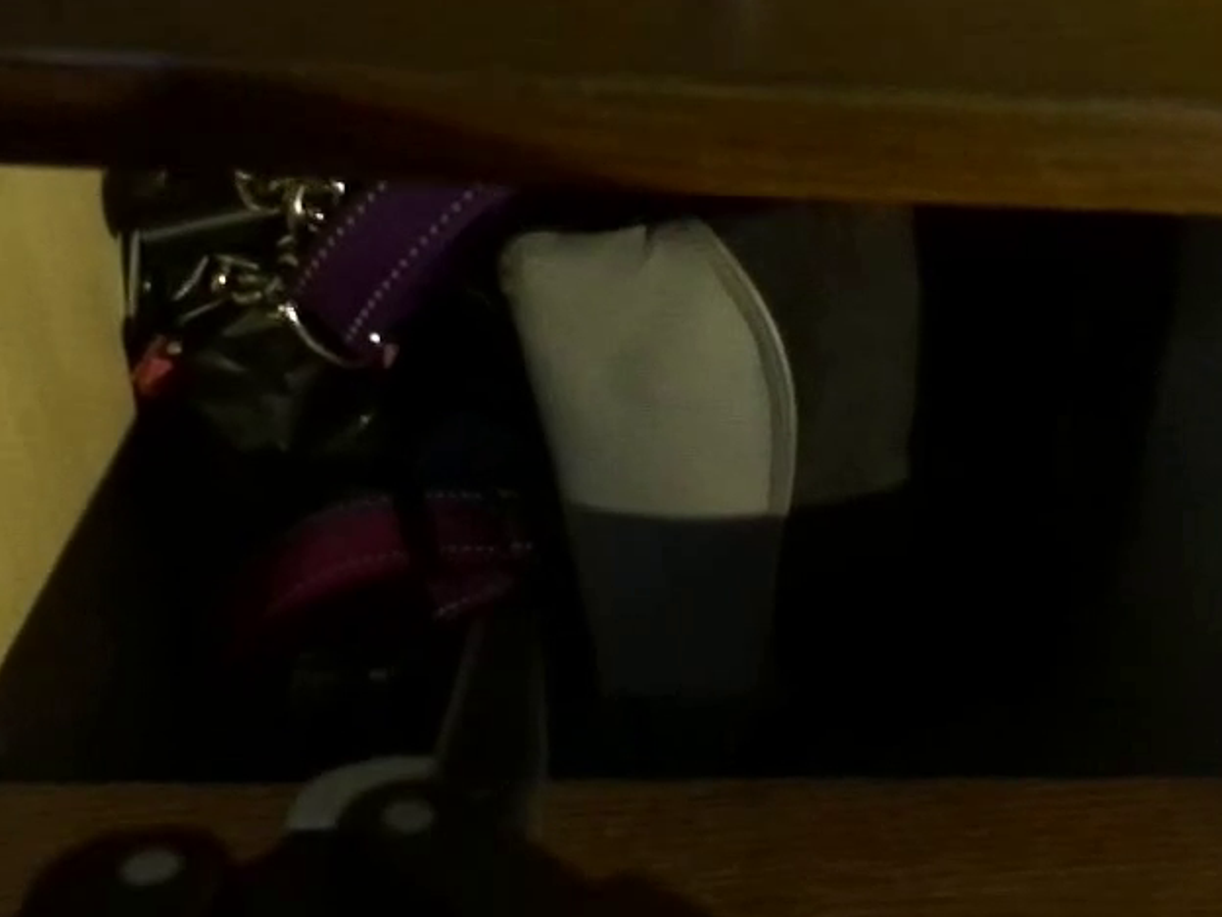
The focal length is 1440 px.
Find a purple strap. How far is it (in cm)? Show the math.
Location: (376, 261)
Edges: (347, 206), (436, 279)
Size in the image = √((436 − 347)² + (279 − 206)²) = 115 px
Real size ≈ 3.0 cm
Distance from the camera = focal length × real size ÷ size in the image = 1440 × 3.0 ÷ 115 = 37.6 cm
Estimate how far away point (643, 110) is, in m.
0.174
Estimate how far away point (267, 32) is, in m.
0.176
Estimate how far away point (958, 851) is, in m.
0.259
